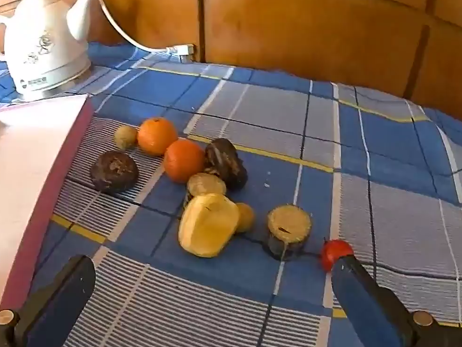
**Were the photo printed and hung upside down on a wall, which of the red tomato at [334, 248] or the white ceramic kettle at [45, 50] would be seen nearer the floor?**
the white ceramic kettle

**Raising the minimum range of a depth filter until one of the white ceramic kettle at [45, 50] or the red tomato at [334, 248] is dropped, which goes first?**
the red tomato

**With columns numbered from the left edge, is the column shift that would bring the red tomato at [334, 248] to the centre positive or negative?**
negative

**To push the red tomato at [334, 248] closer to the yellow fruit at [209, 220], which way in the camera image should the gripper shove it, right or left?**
left

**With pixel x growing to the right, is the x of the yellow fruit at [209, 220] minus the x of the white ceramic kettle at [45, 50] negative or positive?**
positive

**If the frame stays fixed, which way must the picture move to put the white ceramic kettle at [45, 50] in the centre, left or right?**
right

